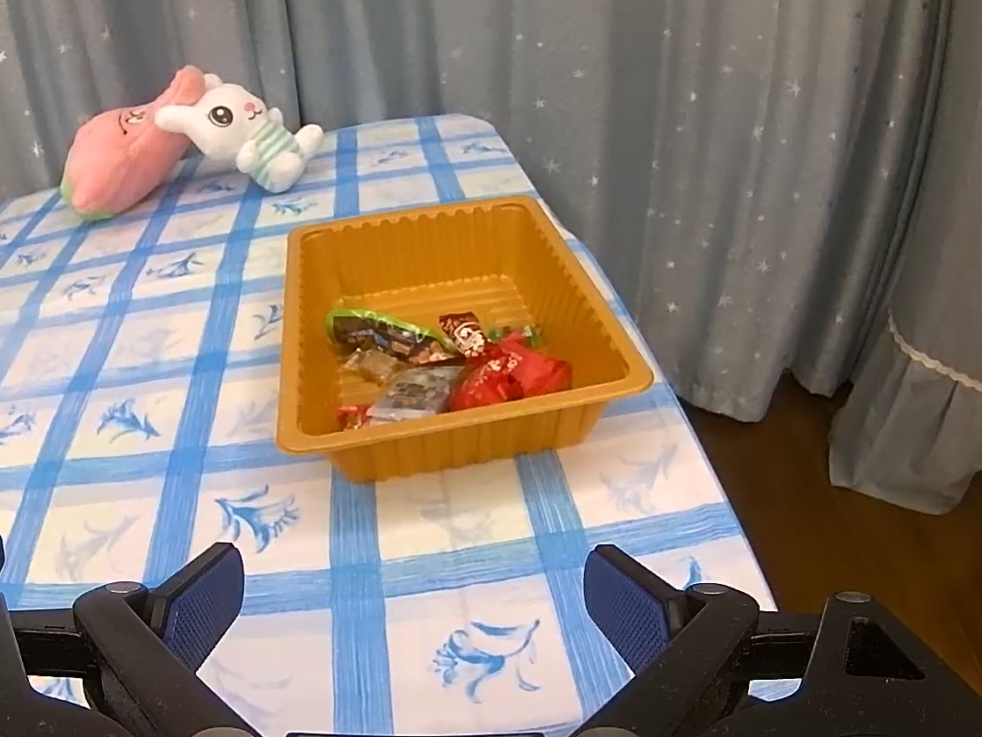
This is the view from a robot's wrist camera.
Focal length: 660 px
> I need the actual distance from the tray @ x=491, y=258 to the pink plush @ x=120, y=159, not the on-screen one. Answer in m. Round it.
0.48 meters
> Check whether the width of the tray is under 0.1 meters.
nope
